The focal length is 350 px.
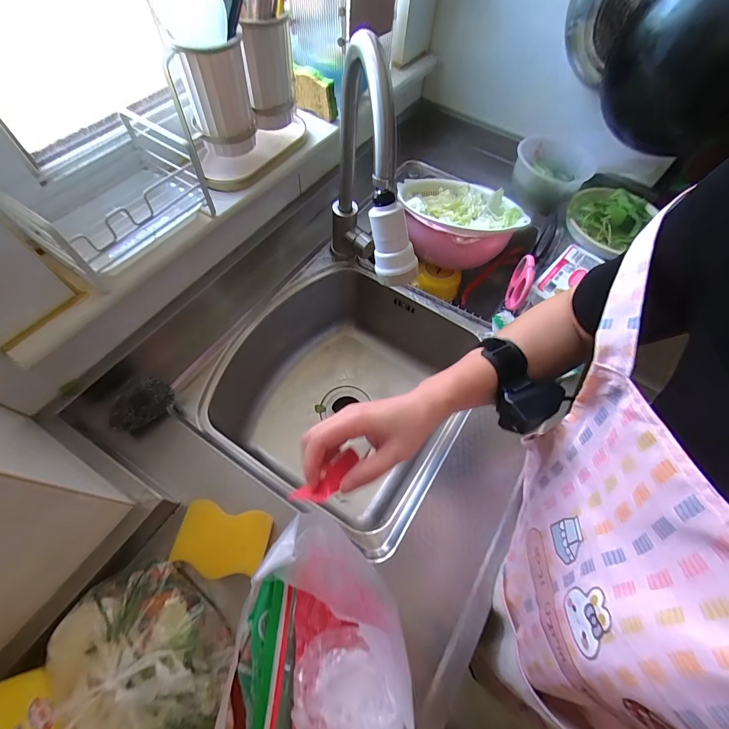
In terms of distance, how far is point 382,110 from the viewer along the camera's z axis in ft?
1.059

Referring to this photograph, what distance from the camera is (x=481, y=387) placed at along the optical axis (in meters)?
0.332

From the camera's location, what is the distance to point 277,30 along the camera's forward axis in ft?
1.429

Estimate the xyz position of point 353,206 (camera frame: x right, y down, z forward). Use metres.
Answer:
(-0.020, -0.271, 0.605)

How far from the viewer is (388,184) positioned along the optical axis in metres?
0.370

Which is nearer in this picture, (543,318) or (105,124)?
(543,318)

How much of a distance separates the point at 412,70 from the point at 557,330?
67.3cm

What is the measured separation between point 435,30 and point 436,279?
0.496 metres

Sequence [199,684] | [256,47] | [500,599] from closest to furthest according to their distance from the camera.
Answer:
[199,684]
[500,599]
[256,47]

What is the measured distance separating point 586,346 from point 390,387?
0.473 m

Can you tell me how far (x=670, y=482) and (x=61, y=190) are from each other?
647 millimetres

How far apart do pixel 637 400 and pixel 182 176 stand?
1.829ft

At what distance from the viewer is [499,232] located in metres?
0.625

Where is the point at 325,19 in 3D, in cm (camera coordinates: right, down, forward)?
(-5.5, -49.0, 49.9)

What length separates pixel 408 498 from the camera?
19.09 inches

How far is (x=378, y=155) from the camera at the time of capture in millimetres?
352

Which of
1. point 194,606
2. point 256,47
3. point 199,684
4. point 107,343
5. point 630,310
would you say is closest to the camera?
point 630,310

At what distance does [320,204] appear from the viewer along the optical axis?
69.7cm

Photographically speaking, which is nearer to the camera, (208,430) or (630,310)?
(630,310)

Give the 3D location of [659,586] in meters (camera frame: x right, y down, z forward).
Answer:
(0.181, 0.136, 0.215)

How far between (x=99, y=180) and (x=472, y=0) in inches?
29.47

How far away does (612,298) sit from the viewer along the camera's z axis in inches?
10.37

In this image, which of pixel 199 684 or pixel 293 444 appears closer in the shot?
pixel 199 684
